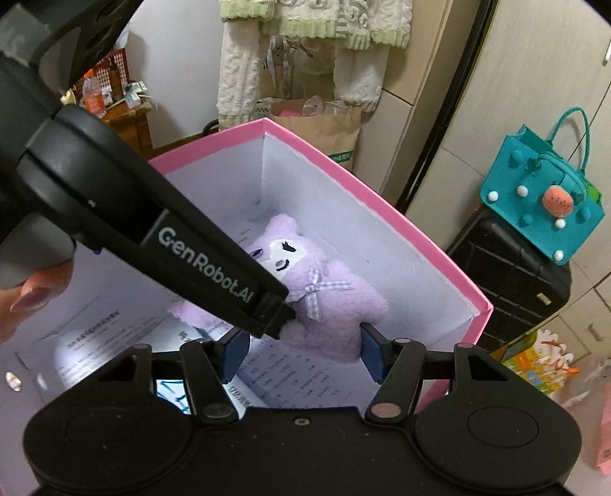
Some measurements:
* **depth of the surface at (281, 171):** 21.8 cm
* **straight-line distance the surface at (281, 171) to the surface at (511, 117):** 73.4 cm
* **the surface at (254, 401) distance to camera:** 17.3 cm
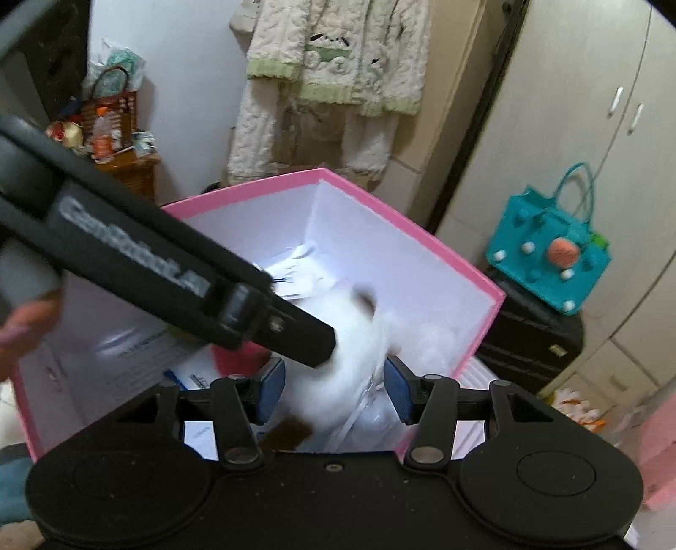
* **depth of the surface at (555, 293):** 64.5 cm
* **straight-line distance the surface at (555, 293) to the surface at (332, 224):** 65.5 cm
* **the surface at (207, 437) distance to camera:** 19.3 cm
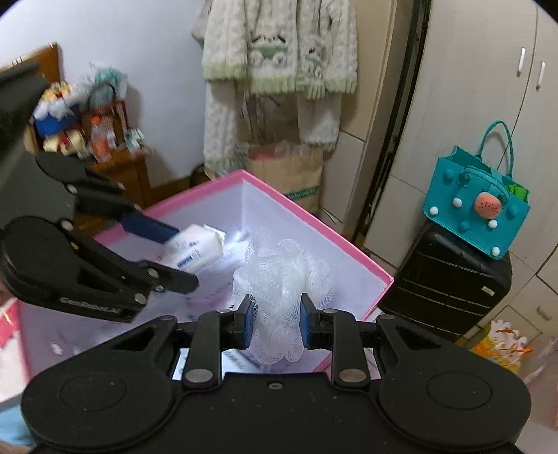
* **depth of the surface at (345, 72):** 74.9 cm
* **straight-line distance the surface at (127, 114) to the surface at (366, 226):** 125.8 cm
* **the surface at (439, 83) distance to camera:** 57.3 cm
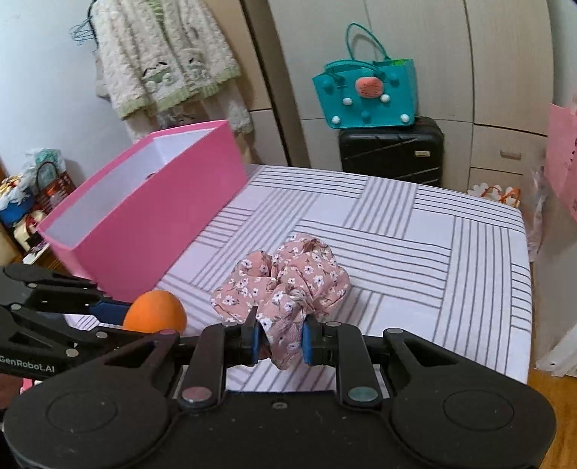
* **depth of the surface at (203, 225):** 37.9 cm
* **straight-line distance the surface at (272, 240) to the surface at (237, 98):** 113.2 cm
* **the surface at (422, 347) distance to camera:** 7.8 cm
